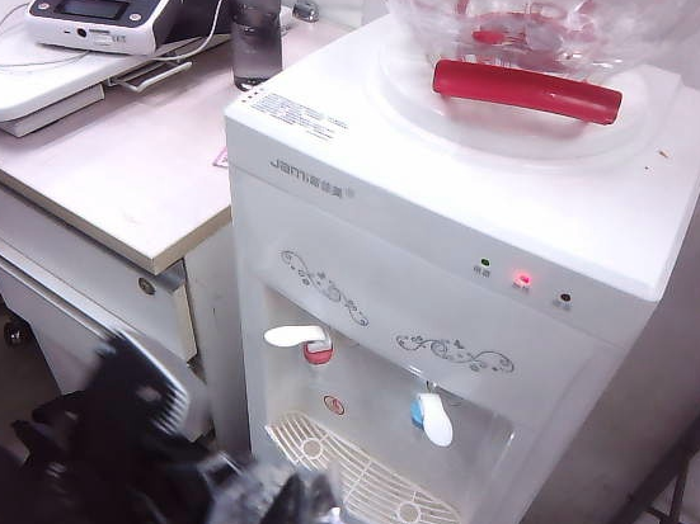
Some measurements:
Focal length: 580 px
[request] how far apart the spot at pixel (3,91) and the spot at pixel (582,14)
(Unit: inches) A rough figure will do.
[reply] 25 inches or so.
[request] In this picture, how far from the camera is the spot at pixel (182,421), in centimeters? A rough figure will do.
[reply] Maybe 27 centimeters.
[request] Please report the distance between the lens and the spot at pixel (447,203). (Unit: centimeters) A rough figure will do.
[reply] The spot at pixel (447,203) sits about 34 centimeters away.
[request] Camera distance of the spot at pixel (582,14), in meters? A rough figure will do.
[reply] Close to 0.28 meters.
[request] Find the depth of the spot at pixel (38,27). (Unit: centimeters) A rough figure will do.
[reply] I'd estimate 73 centimeters.
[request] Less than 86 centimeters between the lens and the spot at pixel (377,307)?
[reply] yes
